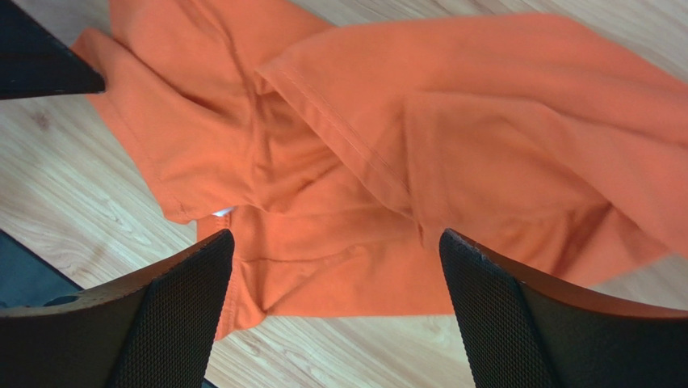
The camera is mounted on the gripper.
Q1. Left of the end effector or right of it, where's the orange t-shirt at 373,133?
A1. Right.

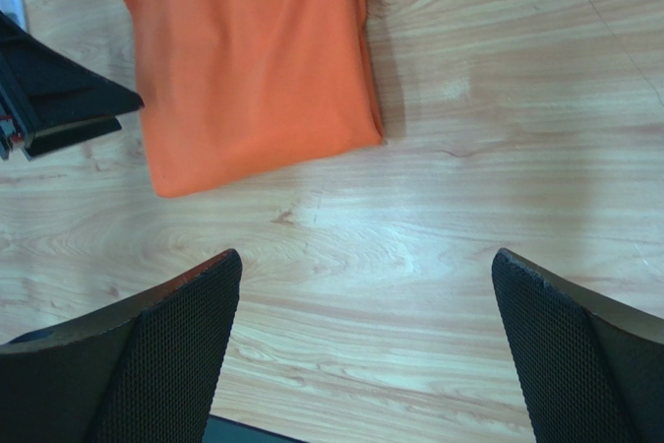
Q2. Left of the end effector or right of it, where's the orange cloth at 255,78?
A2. Left.

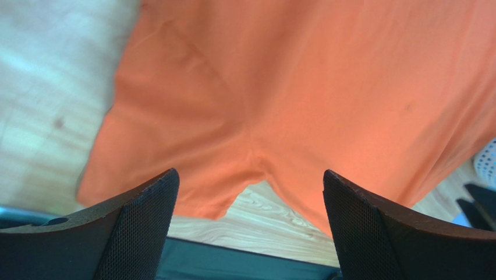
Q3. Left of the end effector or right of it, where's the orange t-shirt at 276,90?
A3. Right.

